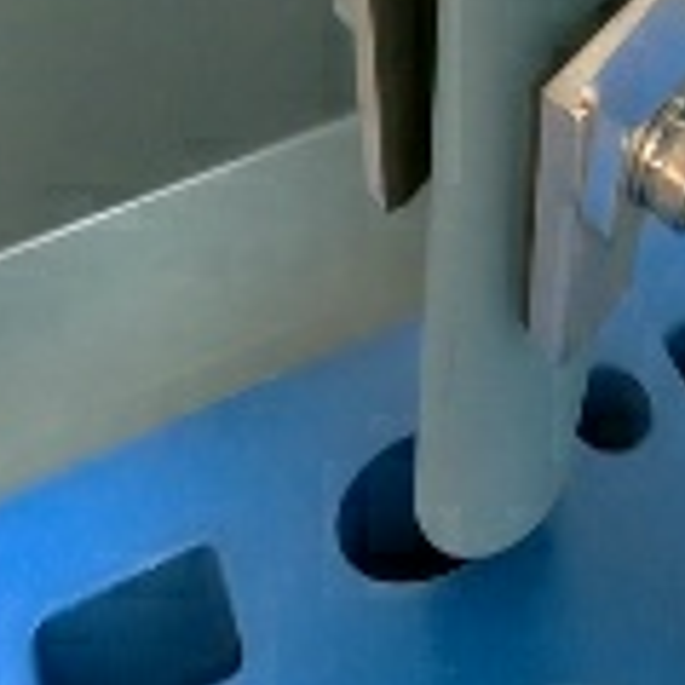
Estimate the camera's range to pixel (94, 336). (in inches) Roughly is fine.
roughly 13 inches

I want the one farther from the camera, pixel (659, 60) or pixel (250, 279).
pixel (250, 279)

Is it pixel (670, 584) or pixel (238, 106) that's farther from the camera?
pixel (238, 106)

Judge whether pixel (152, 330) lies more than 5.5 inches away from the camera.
yep

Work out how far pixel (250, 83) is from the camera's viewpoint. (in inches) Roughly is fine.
roughly 14 inches

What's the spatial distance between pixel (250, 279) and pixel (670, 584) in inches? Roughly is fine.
roughly 7 inches

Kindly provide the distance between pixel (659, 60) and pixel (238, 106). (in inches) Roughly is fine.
roughly 10 inches

